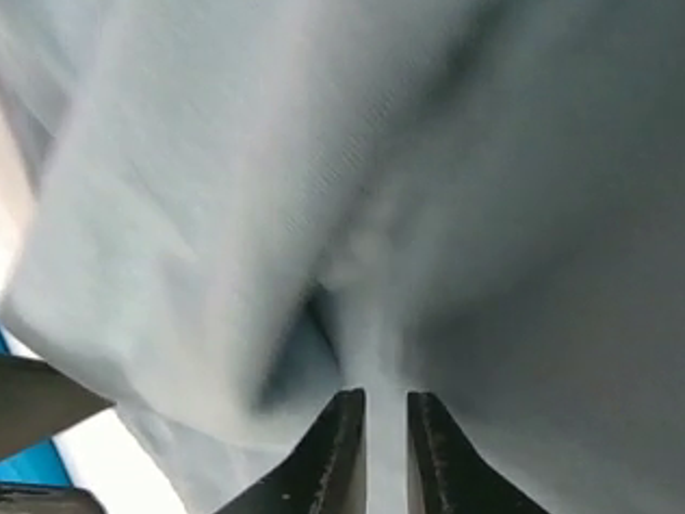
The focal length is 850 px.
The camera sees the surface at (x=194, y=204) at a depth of 5.9 in.
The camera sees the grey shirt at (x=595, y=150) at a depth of 4.2 in.
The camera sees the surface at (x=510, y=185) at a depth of 4.6 in.
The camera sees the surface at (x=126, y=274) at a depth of 6.8 in.
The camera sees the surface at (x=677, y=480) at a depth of 4.5 in.
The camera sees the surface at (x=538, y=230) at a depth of 4.6 in.
